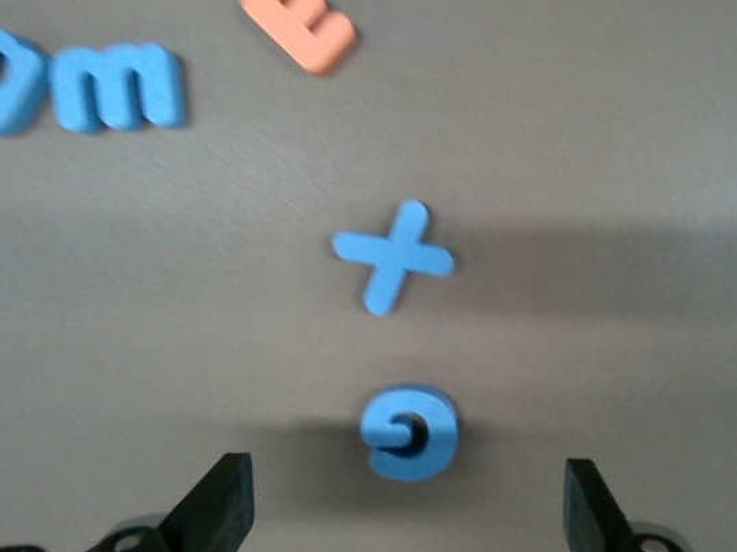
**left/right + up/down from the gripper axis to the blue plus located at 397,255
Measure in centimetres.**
0.4cm left, then 7.0cm up

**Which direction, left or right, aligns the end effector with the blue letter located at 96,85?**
Left

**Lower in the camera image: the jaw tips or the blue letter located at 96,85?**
The jaw tips

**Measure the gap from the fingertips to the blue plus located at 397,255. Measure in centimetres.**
7.1cm

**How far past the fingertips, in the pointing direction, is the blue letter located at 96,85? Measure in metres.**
0.013m

